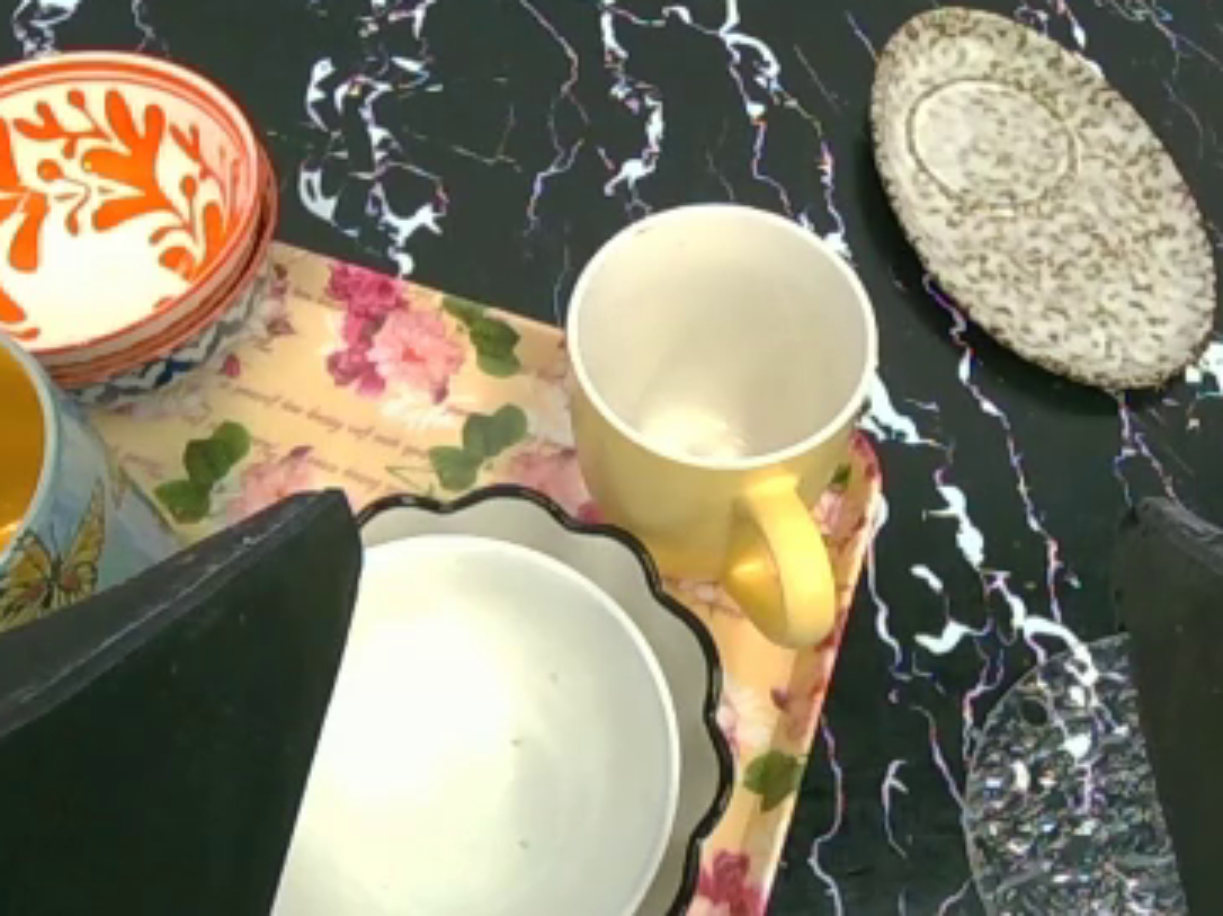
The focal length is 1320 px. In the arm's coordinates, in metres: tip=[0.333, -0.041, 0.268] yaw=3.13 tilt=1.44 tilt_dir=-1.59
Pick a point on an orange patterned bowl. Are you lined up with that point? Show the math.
Orange patterned bowl: pixel (76, 204)
Going straight down, the gripper lands at: (674, 894)
Offset right in the picture ≈ -0.204 m
Offset up in the picture ≈ 0.211 m
Picture right, in the arm's axes = (cos(yaw), sin(yaw)) = (cos(3.13), sin(3.13)) = (-1.000, 0.012)
Picture up, in the arm's axes = (-sin(yaw), cos(yaw)) = (-0.012, -1.000)
Move = offset right * picture right + offset up * picture up = -0.204 * (-1.000, 0.012) + 0.211 * (-0.012, -1.000) = (0.201, -0.213) m
Target = tip + move = (0.333, -0.041) + (0.201, -0.213) = (0.534, -0.254) m
Length of the move = sqrt(0.201^2 + (-0.213)^2) = 0.293 m
Lined up (within 0.02 m)? 0.293 >= 0.02, so no
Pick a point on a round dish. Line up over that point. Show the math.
Round dish: pixel (1045, 204)
Going straight down, the gripper lands at: (674, 894)
Offset right in the picture ≈ 0.132 m
Offset up in the picture ≈ 0.256 m
Picture right, in the arm's axes = (cos(yaw), sin(yaw)) = (cos(3.13), sin(3.13)) = (-1.000, 0.012)
Picture up, in the arm's axes = (-sin(yaw), cos(yaw)) = (-0.012, -1.000)
Move = offset right * picture right + offset up * picture up = 0.132 * (-1.000, 0.012) + 0.256 * (-0.012, -1.000) = (-0.135, -0.254) m
Target = tip + move = (0.333, -0.041) + (-0.135, -0.254) = (0.198, -0.295) m
Length of the move = sqrt((-0.135)^2 + (-0.254)^2) = 0.288 m
Lined up to begin with (within 0.02 m)? 0.288 >= 0.02, so no
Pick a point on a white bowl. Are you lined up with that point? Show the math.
White bowl: pixel (481, 836)
Going straight down, the gripper lands at: (674, 894)
Offset right in the picture ≈ -0.052 m
Offset up in the picture ≈ 0.018 m
Picture right, in the arm's axes = (cos(yaw), sin(yaw)) = (cos(3.13), sin(3.13)) = (-1.000, 0.012)
Picture up, in the arm's axes = (-sin(yaw), cos(yaw)) = (-0.012, -1.000)
Move = offset right * picture right + offset up * picture up = -0.052 * (-1.000, 0.012) + 0.018 * (-0.012, -1.000) = (0.052, -0.019) m
Target = tip + move = (0.333, -0.041) + (0.052, -0.019) = (0.385, -0.060) m
Length of the move = sqrt(0.052^2 + (-0.019)^2) = 0.055 m
Lined up (within 0.02 m)? 0.055 >= 0.02, so no
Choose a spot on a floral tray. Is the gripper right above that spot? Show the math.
Floral tray: pixel (369, 383)
Going straight down, the gripper lands at: (674, 894)
Offset right in the picture ≈ -0.106 m
Offset up in the picture ≈ 0.166 m
Picture right, in the arm's axes = (cos(yaw), sin(yaw)) = (cos(3.13), sin(3.13)) = (-1.000, 0.012)
Picture up, in the arm's axes = (-sin(yaw), cos(yaw)) = (-0.012, -1.000)
Move = offset right * picture right + offset up * picture up = -0.106 * (-1.000, 0.012) + 0.166 * (-0.012, -1.000) = (0.104, -0.167) m
Target = tip + move = (0.333, -0.041) + (0.104, -0.167) = (0.437, -0.208) m
Length of the move = sqrt(0.104^2 + (-0.167)^2) = 0.197 m
Lined up (within 0.02 m)? 0.197 >= 0.02, so no
